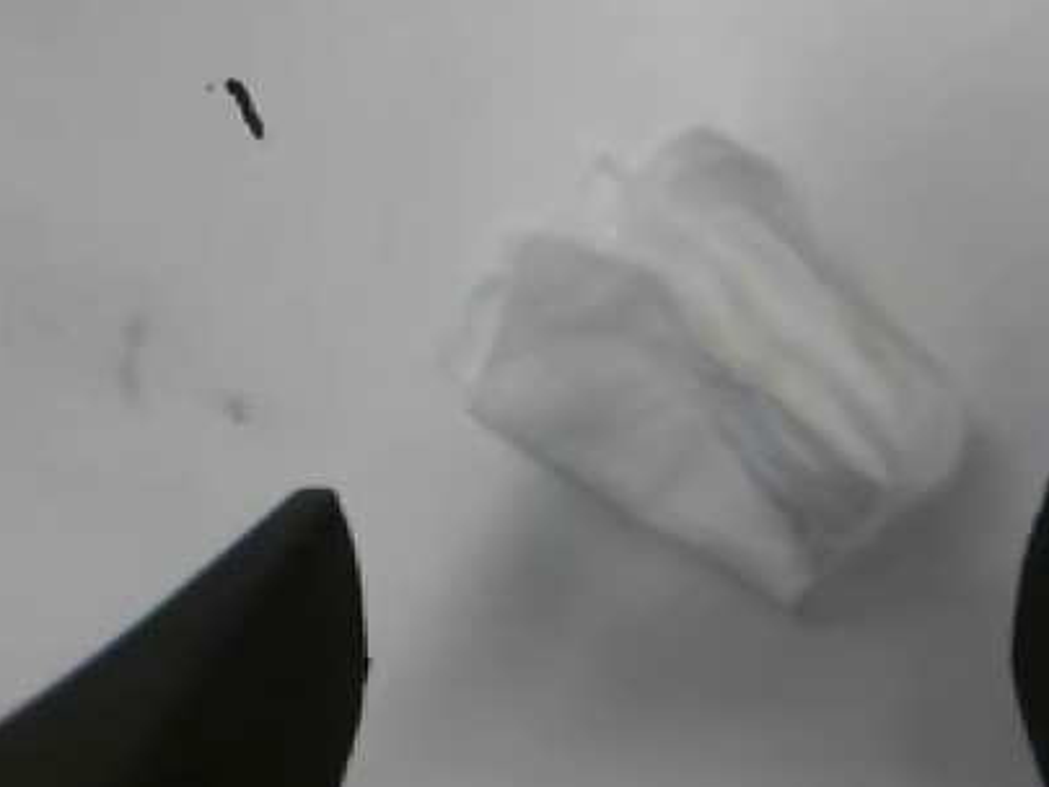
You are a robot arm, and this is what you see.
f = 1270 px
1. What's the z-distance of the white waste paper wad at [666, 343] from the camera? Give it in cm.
Around 17.4cm.
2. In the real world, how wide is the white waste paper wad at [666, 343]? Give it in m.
Around 0.064m.
